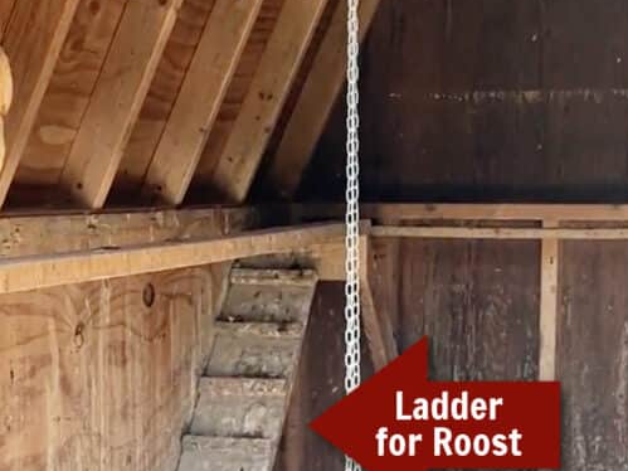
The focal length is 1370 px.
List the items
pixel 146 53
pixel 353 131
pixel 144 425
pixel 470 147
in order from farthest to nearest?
pixel 470 147 → pixel 144 425 → pixel 146 53 → pixel 353 131

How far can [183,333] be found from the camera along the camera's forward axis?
3.69 metres

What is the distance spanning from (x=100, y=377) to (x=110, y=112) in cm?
73

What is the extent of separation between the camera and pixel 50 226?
284cm

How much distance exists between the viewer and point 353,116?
220 cm

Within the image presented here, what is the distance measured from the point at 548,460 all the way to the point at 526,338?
1.31ft

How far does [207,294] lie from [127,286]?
481 millimetres

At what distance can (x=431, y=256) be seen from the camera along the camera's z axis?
176 inches

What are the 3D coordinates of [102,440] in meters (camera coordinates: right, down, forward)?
(-0.51, 0.49, 3.27)

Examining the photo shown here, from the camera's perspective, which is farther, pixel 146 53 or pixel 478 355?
pixel 478 355

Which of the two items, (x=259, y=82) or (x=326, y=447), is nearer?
(x=259, y=82)

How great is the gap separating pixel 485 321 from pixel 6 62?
259 centimetres

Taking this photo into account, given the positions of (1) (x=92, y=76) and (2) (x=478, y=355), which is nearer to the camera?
(1) (x=92, y=76)

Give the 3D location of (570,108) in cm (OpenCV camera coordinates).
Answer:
(79, -39, 429)

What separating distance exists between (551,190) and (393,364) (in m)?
0.75

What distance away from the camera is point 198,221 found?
352cm

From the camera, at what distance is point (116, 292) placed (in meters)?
3.32

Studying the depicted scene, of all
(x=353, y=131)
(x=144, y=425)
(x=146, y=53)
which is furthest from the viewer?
(x=144, y=425)

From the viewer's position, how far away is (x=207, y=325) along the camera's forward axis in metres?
3.83

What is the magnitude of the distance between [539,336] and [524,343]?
0.18 feet

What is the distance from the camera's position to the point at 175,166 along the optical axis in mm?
3356

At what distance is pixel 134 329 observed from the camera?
3.41 m

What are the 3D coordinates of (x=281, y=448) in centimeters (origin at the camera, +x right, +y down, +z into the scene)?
(-11, 70, 447)
